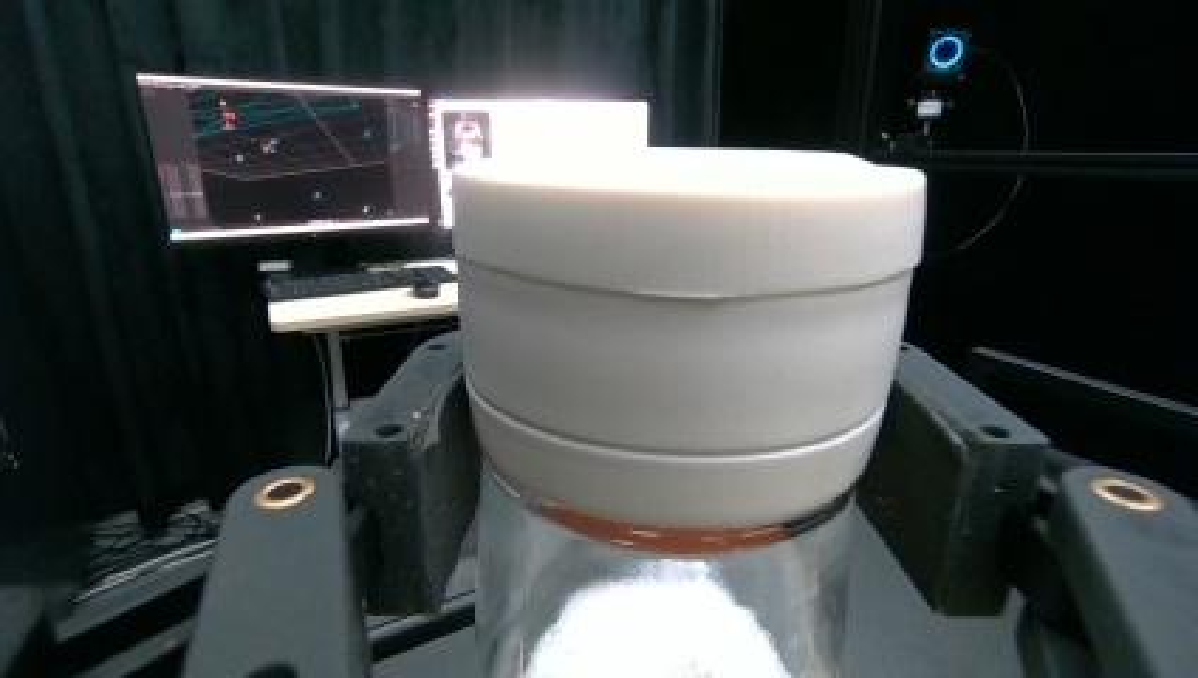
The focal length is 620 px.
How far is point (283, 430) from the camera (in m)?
1.69
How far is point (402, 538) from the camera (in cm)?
7.3
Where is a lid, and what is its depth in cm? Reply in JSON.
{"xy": [688, 221], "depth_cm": 5.7}
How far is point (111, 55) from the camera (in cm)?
133.9
